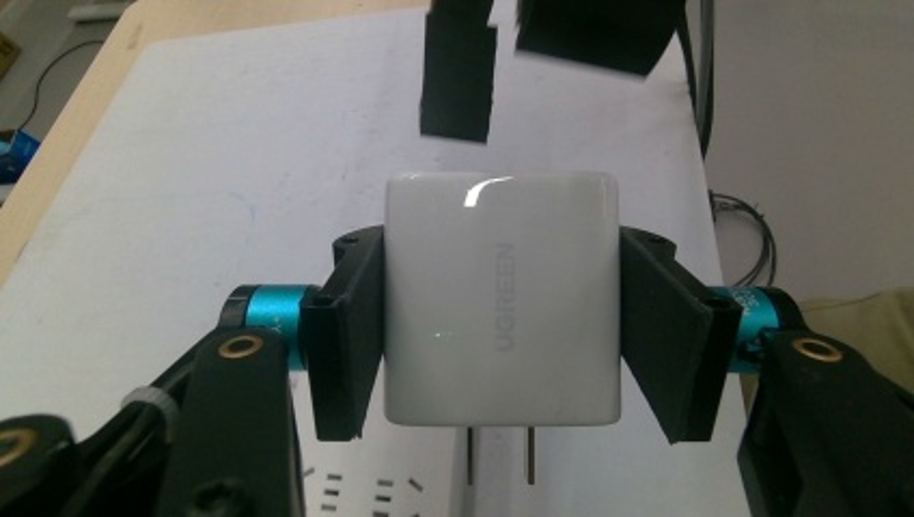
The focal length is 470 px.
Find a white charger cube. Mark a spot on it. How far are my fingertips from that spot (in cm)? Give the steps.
Where the fingertips would meet: at (497, 289), depth ≈ 11.4 cm
White charger cube: at (503, 242), depth ≈ 9.5 cm
Forward = object depth − fingertip depth = 9.5 − 11.4 = -1.9 cm
Right of the fingertips ≈ 0.0 cm
Down from the fingertips ≈ -1.1 cm
Straight-line distance = √(forward² + right² + down²) = √((-1.9)² + 0.0² + (-1.1)²) = 2.2 cm
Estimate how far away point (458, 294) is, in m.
0.094
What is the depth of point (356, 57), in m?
0.395
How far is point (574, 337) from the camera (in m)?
0.093
